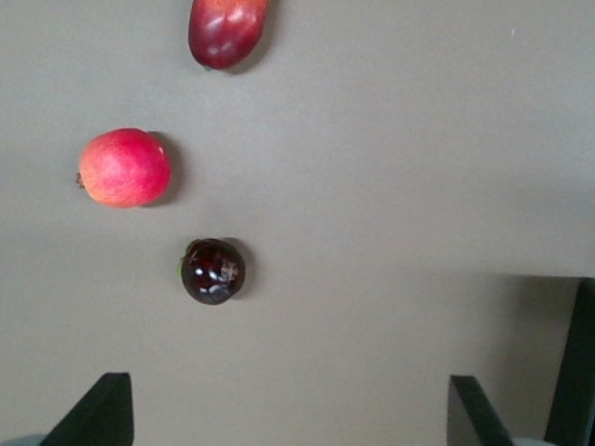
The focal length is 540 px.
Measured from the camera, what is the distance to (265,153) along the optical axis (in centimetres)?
52.1

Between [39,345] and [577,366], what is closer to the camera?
[577,366]

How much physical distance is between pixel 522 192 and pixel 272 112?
0.246m

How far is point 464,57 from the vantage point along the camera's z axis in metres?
0.474

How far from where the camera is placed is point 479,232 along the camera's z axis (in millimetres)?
493

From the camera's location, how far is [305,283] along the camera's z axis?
0.531 m

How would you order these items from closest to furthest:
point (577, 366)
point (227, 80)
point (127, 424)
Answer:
point (127, 424)
point (577, 366)
point (227, 80)

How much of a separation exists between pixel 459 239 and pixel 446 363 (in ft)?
0.400

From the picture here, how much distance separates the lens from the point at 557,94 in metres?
0.463

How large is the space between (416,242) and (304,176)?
12.4 cm

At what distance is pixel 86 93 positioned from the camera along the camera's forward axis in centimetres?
54.8

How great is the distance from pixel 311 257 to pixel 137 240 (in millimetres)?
182

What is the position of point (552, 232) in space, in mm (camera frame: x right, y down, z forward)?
(235, 9, 480)

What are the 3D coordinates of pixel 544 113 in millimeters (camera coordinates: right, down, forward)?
(223, -98, 467)

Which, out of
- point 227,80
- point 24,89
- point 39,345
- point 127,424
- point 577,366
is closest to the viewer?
point 127,424

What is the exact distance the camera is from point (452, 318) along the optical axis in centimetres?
50.8

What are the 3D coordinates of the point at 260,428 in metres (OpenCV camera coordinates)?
(-0.038, 0.212, 0.562)

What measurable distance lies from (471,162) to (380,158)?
0.276 feet

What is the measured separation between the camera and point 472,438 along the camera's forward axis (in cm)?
12.4

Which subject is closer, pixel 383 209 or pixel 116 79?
pixel 383 209

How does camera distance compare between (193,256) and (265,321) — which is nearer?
(193,256)

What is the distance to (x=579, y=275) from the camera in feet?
1.579

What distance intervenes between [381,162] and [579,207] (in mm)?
184
